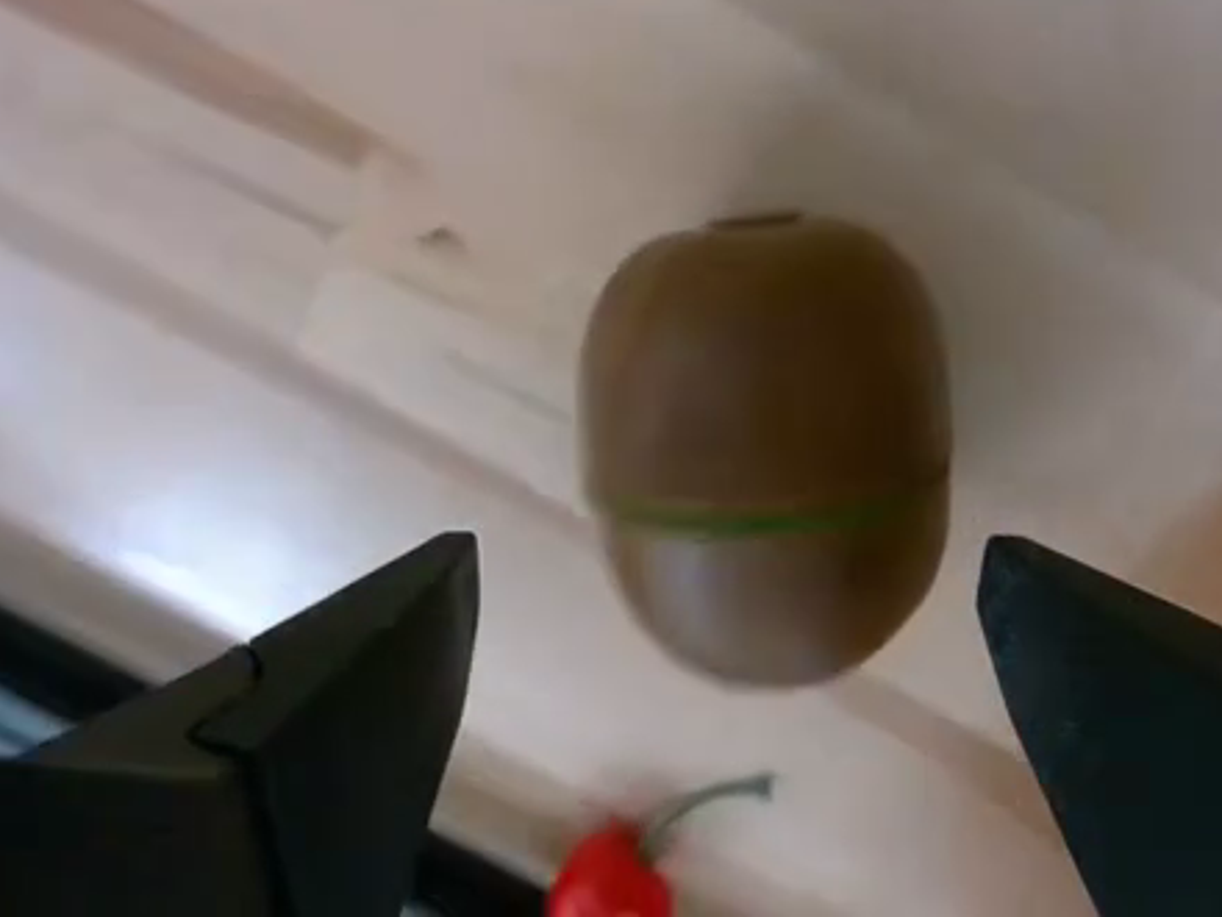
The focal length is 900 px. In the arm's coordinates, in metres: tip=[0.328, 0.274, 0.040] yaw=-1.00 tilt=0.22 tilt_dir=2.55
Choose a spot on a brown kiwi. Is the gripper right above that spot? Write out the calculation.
Brown kiwi: at (762, 357)
Going straight down, the gripper lands at: (751, 581)
Offset right in the picture ≈ -0.001 m
Offset up in the picture ≈ 0.027 m
Picture right, in the arm's axes = (cos(yaw), sin(yaw)) = (cos(-1.00), sin(-1.00)) = (0.540, -0.841)
Picture up, in the arm's axes = (-sin(yaw), cos(yaw)) = (0.841, 0.540)
Move = offset right × picture right + offset up × picture up = -0.001 × (0.540, -0.841) + 0.027 × (0.841, 0.540) = (0.022, 0.015) m
Goal = tip + move = (0.328, 0.274) + (0.022, 0.015) = (0.350, 0.289) m
Distance to move = √(0.022² + 0.015²) = 0.027 m
Lined up (within 0.02 m)? 0.027 ≥ 0.02, so no
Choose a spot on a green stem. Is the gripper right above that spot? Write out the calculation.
Green stem: at (745, 787)
Going straight down, the gripper lands at: (751, 581)
Offset right in the picture ≈ -0.005 m
Offset up in the picture ≈ -0.080 m
Picture right, in the arm's axes = (cos(yaw), sin(yaw)) = (cos(-1.00), sin(-1.00)) = (0.540, -0.841)
Picture up, in the arm's axes = (-sin(yaw), cos(yaw)) = (0.841, 0.540)
Move = offset right × picture right + offset up × picture up = -0.005 × (0.540, -0.841) + (-0.080) × (0.841, 0.540) = (-0.070, -0.039) m
Goal = tip + move = (0.328, 0.274) + (-0.070, -0.039) = (0.258, 0.235) m
Distance to move = √((-0.070)² + (-0.039)²) = 0.080 m
Lined up (within 0.02 m)? 0.080 ≥ 0.02, so no
